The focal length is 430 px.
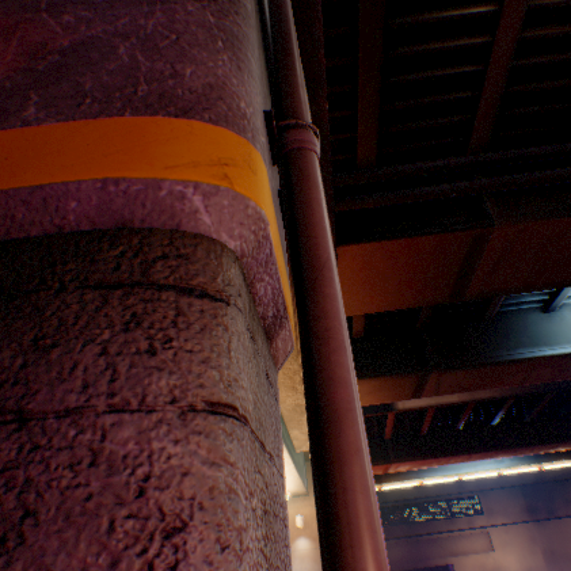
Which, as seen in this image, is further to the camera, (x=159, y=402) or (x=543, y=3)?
(x=543, y=3)

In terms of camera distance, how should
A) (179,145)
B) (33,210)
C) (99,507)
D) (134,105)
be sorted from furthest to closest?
(134,105) → (179,145) → (33,210) → (99,507)

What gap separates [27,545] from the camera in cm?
92

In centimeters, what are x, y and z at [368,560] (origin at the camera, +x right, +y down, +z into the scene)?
(24, 80, 118)

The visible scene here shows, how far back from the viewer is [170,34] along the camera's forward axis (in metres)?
2.02

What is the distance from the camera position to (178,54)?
6.38 ft

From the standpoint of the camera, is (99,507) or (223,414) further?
(223,414)

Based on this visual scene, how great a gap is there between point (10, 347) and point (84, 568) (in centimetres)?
63

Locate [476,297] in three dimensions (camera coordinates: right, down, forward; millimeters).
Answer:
(3687, 266, 8119)

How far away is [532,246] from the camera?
6946mm

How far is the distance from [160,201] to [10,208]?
479 millimetres

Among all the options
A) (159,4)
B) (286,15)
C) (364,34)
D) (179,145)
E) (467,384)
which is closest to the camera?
(179,145)

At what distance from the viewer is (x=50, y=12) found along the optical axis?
86.3 inches

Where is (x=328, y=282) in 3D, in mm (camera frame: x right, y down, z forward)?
(182, -2, 1764)

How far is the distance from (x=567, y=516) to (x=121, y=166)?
47012 mm

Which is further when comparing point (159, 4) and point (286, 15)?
point (286, 15)

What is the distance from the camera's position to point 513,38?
570 centimetres

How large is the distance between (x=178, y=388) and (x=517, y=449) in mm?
23584

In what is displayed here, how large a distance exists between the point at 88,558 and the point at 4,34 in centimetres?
223

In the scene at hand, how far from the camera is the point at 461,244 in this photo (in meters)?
6.79

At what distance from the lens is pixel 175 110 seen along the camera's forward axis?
1725 mm

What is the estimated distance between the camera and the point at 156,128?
1651 mm

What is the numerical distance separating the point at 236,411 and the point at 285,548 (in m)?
0.90
